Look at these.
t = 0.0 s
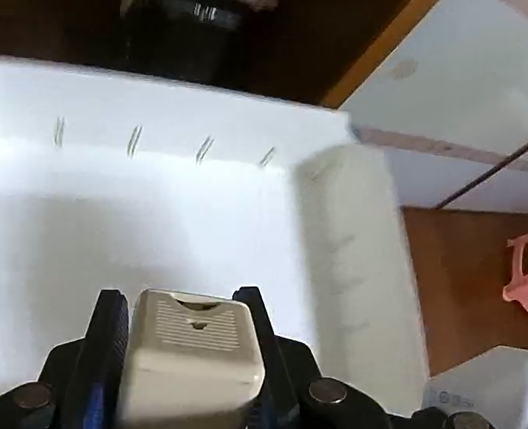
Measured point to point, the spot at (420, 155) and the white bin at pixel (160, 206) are 97.8 centimeters apart.
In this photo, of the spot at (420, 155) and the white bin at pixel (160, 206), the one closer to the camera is the white bin at pixel (160, 206).
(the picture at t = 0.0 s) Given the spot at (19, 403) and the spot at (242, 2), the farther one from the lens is the spot at (242, 2).
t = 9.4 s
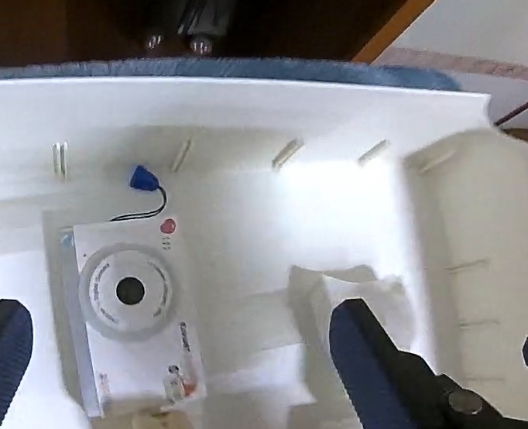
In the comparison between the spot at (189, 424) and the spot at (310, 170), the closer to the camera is the spot at (189, 424).
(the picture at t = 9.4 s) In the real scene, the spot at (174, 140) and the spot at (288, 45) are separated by 76.1 centimeters, point to point.
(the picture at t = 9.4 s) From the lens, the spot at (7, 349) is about 9.1 centimeters away.
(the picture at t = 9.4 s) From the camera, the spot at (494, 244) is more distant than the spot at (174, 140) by 6.0 centimeters.
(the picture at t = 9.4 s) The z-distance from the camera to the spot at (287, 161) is 28.0 centimeters.
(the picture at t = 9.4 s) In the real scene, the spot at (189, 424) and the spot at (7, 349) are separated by 12.2 centimeters, point to point.
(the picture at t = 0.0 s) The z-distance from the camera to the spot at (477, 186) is 149.0 centimeters.
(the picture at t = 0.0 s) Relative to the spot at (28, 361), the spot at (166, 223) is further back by 8.9 centimeters.
